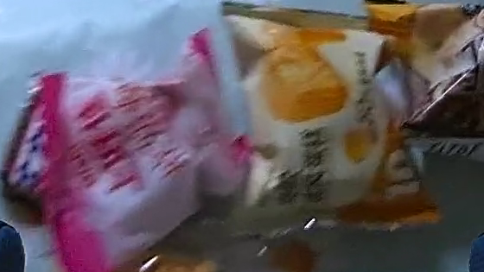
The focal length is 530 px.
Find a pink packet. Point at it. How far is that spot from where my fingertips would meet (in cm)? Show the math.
Where the fingertips would meet: pixel (250, 216), depth: about 13.1 cm
Pink packet: pixel (136, 157), depth: about 23.3 cm
Forward = object depth - fingertip depth = 23.3 - 13.1 = 10.2 cm
Right of the fingertips: about -5.1 cm
Down from the fingertips: about 0.1 cm
Total distance = sqrt(forward^2 + right^2 + down^2) = sqrt(10.2^2 + (-5.1)^2 + 0.1^2) = 11.4 cm
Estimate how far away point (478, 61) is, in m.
0.250
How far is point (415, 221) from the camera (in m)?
0.252
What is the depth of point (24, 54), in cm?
29.2
